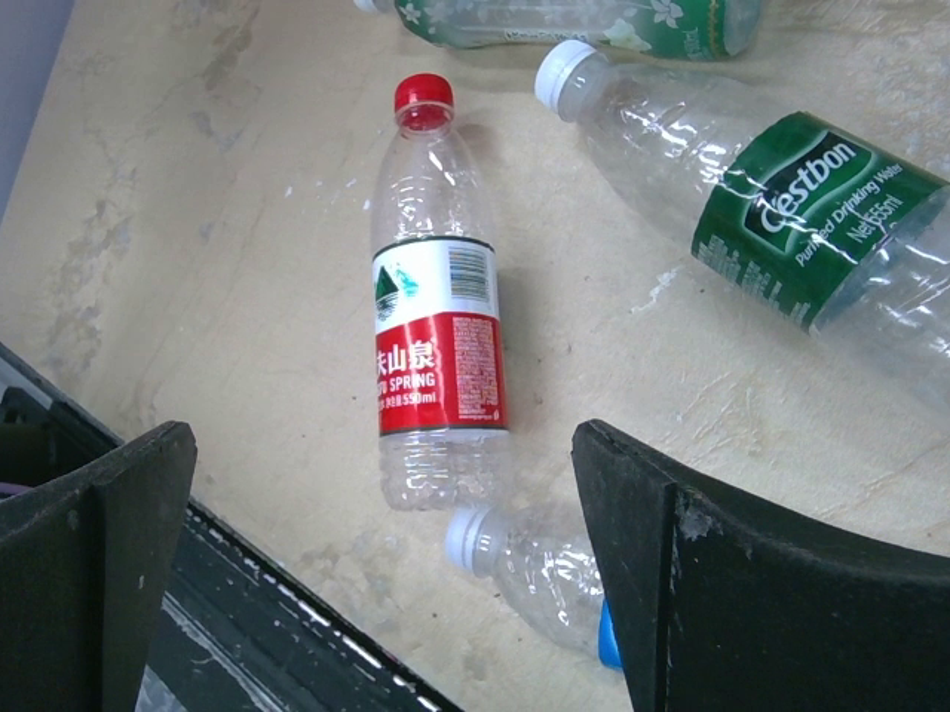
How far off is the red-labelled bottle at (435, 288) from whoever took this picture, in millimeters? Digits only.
296
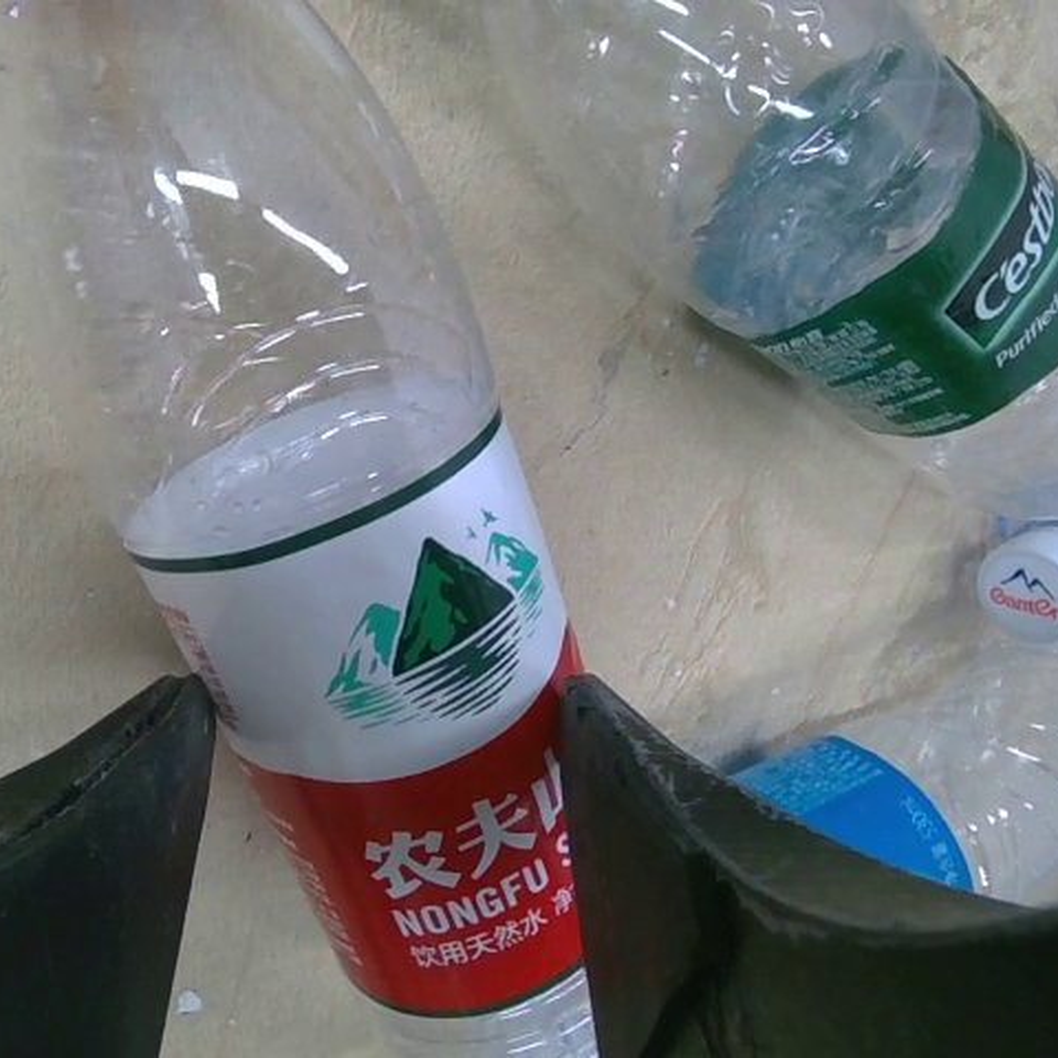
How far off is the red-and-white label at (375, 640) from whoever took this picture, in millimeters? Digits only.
125
